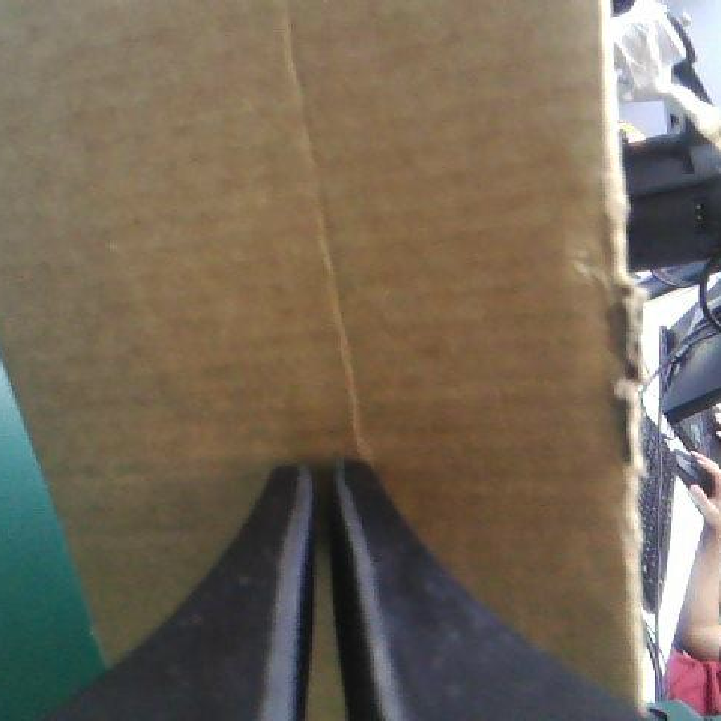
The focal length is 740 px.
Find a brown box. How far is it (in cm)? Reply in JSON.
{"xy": [293, 226], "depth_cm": 10.8}
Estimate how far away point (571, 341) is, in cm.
10.7
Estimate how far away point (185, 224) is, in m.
0.11
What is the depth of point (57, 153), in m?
0.11
